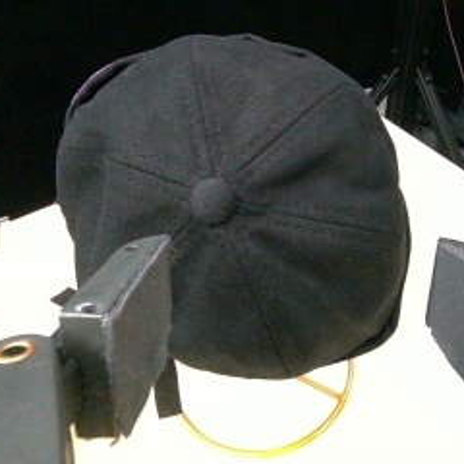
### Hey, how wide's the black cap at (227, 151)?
15.4 cm

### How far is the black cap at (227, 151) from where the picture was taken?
15.5 cm

